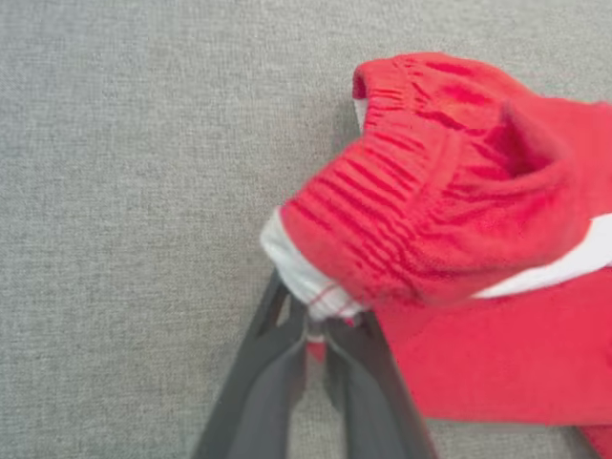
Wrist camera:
Along the camera's depth axis, how much farther is the spot at pixel (177, 6) than the spot at pixel (237, 291)? I need it in m. -> 0.051
Camera-to-spot at pixel (11, 172) range? I need it in m. -> 0.184
Figure out the depth difference between the spot at pixel (168, 28) and the closer spot at pixel (123, 381)
I need it in m. -> 0.064
